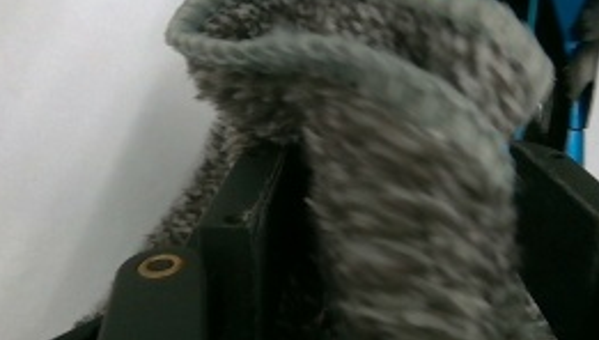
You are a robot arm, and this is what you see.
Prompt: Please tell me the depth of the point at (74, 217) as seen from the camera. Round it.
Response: 13cm or so.

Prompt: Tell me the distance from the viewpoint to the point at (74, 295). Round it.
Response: Around 13cm.

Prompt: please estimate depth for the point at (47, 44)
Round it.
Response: 15cm.

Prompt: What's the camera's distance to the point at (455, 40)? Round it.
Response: Approximately 8cm.

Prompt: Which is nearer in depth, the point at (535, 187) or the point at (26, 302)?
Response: The point at (535, 187) is closest.

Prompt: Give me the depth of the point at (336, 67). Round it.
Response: It's 8cm away.

